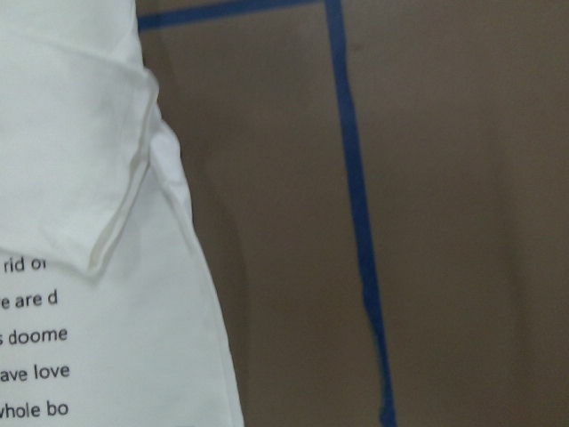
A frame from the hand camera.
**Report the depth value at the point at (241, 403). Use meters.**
Roughly 0.241 meters

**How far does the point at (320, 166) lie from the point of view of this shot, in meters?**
Roughly 0.244 meters

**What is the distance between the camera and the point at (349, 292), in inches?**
Roughly 9.4 inches

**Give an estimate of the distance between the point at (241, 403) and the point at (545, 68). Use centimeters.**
Roughly 26.2 centimeters

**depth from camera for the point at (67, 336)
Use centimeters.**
Roughly 24.7 centimeters

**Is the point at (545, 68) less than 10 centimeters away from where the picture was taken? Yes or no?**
No

